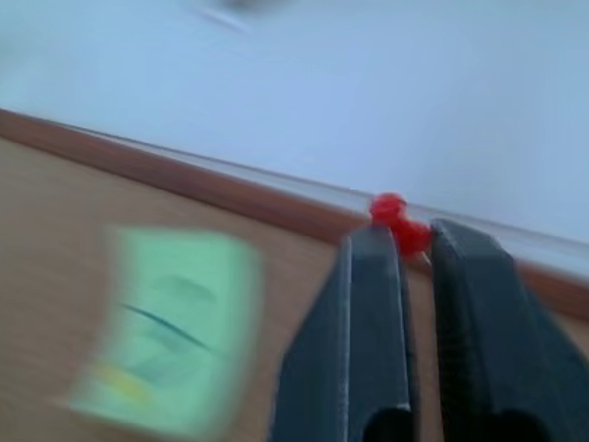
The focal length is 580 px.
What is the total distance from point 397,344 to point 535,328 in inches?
0.65

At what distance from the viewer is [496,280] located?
71mm

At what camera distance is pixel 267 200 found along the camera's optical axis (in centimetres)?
27.4

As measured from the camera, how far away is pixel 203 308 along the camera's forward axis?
0.241m

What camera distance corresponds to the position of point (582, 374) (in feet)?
0.200

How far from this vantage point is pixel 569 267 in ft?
0.691

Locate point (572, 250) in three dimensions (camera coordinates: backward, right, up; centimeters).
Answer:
(-21.6, 10.9, -1.1)

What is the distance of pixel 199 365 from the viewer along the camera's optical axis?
0.224m

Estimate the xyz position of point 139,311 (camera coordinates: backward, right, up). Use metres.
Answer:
(-0.248, -0.065, -0.038)

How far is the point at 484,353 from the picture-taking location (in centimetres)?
6.1

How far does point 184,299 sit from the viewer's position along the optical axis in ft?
0.806

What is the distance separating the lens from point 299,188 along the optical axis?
0.279 meters

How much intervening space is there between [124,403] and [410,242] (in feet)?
0.515

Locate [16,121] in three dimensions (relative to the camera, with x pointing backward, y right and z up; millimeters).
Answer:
(-374, -175, 63)
